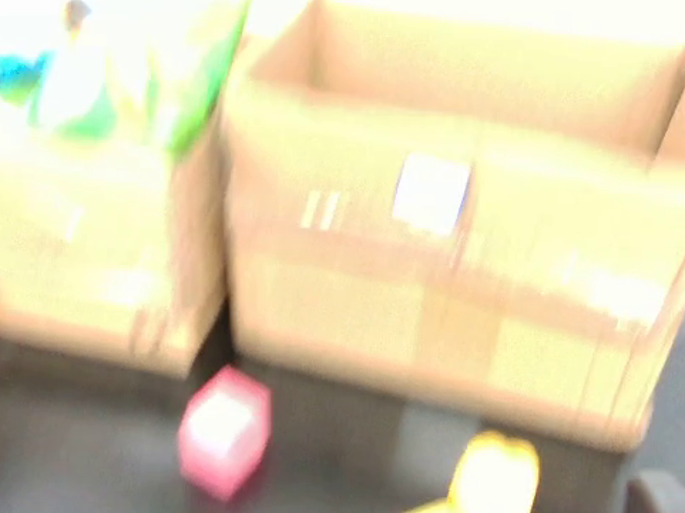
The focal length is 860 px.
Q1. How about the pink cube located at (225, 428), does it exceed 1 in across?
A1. Yes.

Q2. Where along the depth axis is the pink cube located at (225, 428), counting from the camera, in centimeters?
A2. Approx. 50.9 cm.

